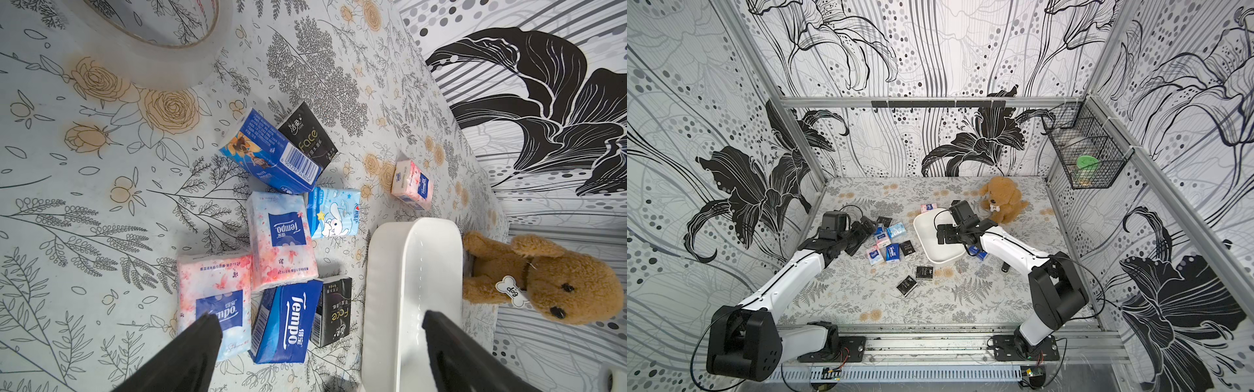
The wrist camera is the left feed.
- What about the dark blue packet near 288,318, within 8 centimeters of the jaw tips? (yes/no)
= no
